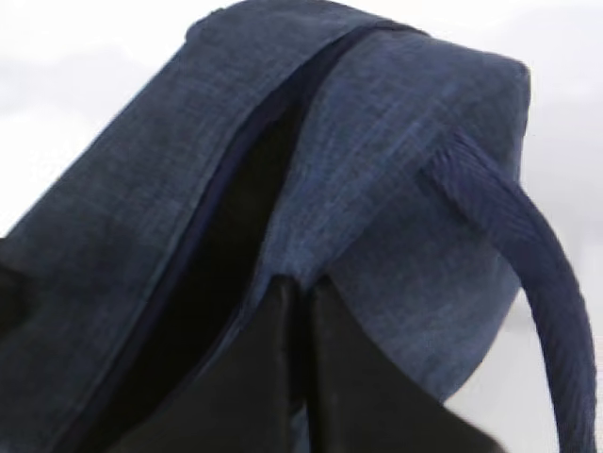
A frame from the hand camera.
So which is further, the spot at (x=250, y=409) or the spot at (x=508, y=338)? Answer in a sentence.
Of the two, the spot at (x=250, y=409) and the spot at (x=508, y=338), the farther is the spot at (x=508, y=338).
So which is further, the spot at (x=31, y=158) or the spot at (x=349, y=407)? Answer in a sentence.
Of the two, the spot at (x=31, y=158) and the spot at (x=349, y=407), the farther is the spot at (x=31, y=158).
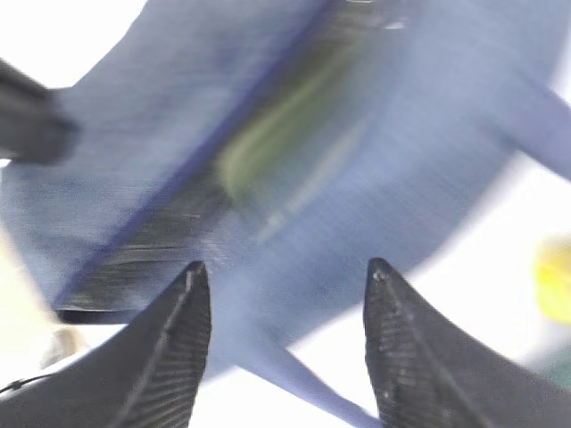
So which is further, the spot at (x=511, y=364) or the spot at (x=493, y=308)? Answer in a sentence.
Of the two, the spot at (x=511, y=364) and the spot at (x=493, y=308), the farther is the spot at (x=493, y=308).
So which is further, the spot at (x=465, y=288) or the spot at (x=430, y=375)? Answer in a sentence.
Of the two, the spot at (x=465, y=288) and the spot at (x=430, y=375), the farther is the spot at (x=465, y=288).
